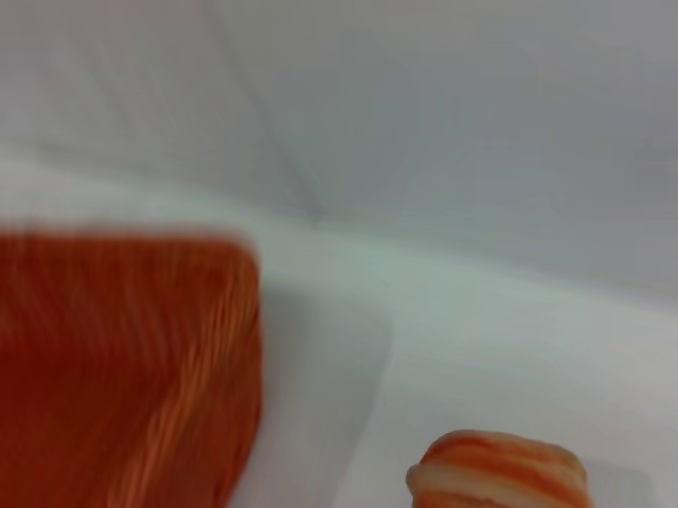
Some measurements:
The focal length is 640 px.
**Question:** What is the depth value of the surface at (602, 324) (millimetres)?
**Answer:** around 315 millimetres

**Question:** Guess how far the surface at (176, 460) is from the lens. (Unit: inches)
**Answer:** around 9.9 inches

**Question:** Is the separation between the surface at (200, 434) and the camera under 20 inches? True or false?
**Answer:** true

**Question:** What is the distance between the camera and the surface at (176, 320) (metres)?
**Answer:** around 0.347 metres

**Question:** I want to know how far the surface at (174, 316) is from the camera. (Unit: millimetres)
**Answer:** around 347 millimetres

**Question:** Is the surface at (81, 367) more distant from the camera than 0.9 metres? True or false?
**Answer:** false

